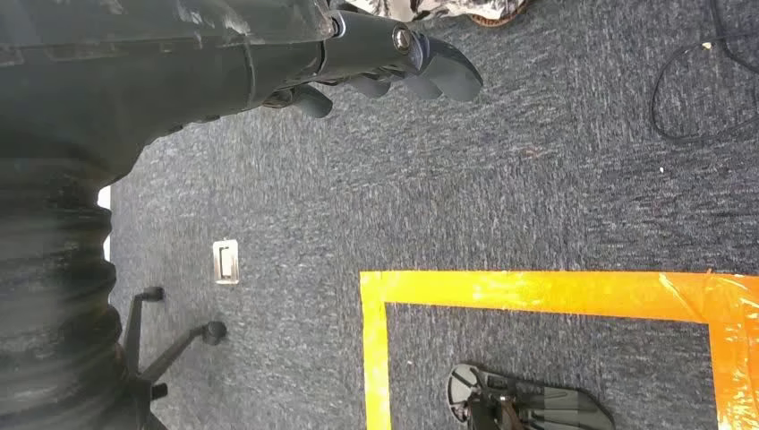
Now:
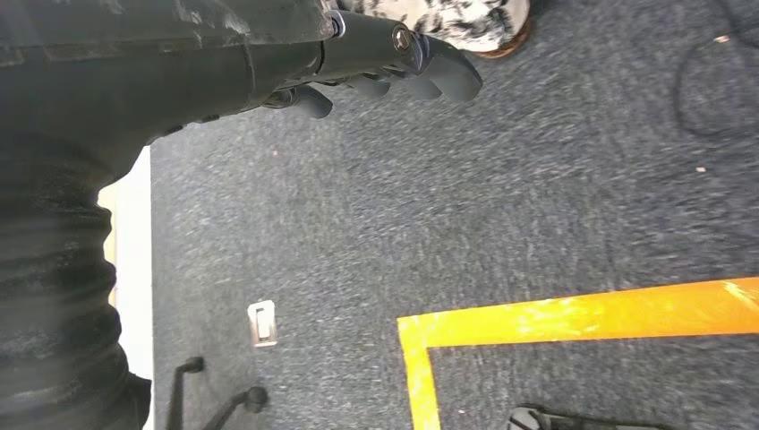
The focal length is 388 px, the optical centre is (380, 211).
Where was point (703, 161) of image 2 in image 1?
[665, 162]
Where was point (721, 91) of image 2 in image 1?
[695, 97]
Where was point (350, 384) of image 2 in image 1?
[308, 328]
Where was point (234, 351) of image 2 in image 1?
[195, 285]
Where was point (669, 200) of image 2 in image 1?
[628, 194]
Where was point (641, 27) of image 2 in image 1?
[636, 19]
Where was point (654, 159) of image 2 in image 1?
[622, 153]
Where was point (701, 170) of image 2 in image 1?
[661, 170]
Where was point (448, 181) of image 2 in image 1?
[426, 146]
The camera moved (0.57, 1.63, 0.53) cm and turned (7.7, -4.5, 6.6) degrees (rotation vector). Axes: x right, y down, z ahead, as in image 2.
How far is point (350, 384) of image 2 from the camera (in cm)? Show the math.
Match in image 1: (308, 328)
Lens distortion: small
Without the rotation = (308, 328) rotated by (-7.7, 4.5, -6.6) degrees = (354, 392)
Disparity in y = 392 − 384 = 8 px, too small to triangulate
Depth by eye ≈ 78.1 cm
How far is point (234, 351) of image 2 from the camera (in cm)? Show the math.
Match in image 1: (195, 285)
Lens distortion: small
Without the rotation = (195, 285) rotated by (-7.7, 4.5, -6.6) degrees = (237, 357)
Disparity in y = 357 − 351 = 6 px, too small to triangulate
Depth by eye ≈ 109.9 cm
